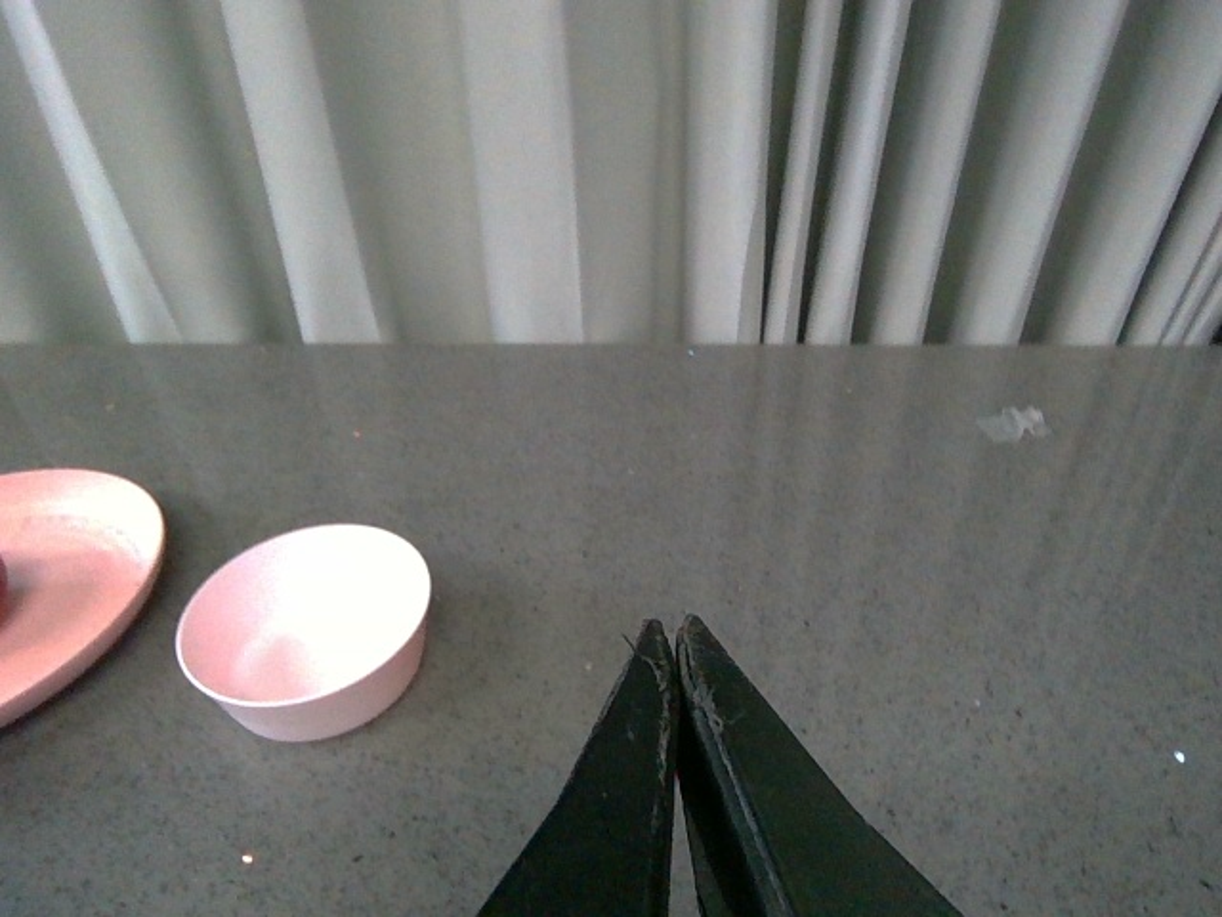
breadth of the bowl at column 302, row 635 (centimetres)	11.8
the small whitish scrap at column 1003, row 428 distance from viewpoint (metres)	0.587
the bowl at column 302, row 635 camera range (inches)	15.9
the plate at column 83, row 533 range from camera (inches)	18.7
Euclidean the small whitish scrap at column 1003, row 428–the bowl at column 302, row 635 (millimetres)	517
